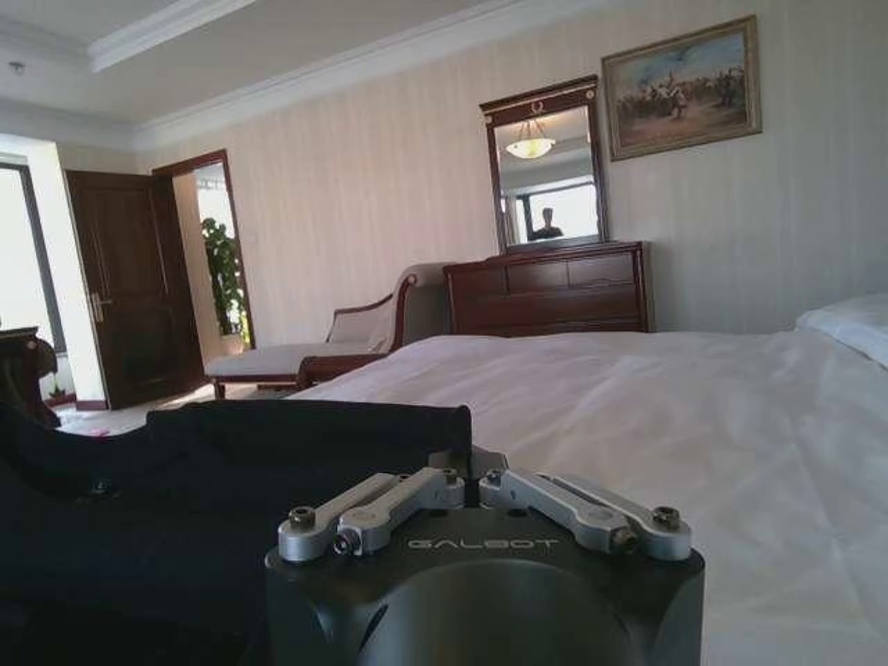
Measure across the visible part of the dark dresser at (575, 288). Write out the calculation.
True size: about 114.6 cm
Endpoints: (448, 294), (646, 286)
Size in pixels = sqrt((646 - 448)^2 + (294 - 286)^2) = 198 px
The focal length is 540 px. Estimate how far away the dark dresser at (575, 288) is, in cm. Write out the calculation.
Distance from the camera = focal length * true size / size in pixels = 540 * 114.6 / 198 = 312.5 cm
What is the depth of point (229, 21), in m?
3.248
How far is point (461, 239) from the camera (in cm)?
378.7
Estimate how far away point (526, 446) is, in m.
0.660
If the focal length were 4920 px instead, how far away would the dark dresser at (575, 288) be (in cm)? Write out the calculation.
Distance from the camera = focal length * true size / size in pixels = 4920 * 114.6 / 198 = 2847.6 cm
